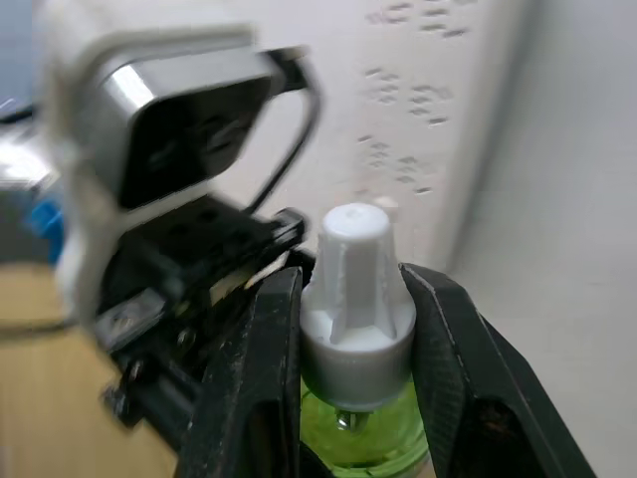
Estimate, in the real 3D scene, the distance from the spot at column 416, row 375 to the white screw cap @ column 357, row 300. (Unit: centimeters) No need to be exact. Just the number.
2

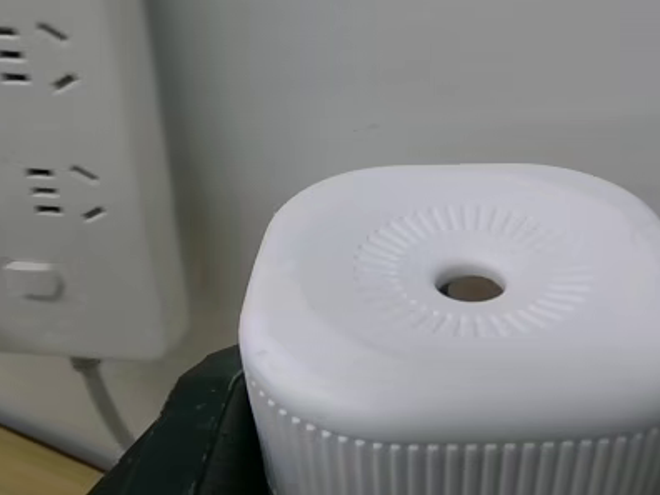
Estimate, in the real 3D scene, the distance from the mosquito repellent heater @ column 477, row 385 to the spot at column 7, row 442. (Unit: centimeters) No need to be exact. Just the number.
43

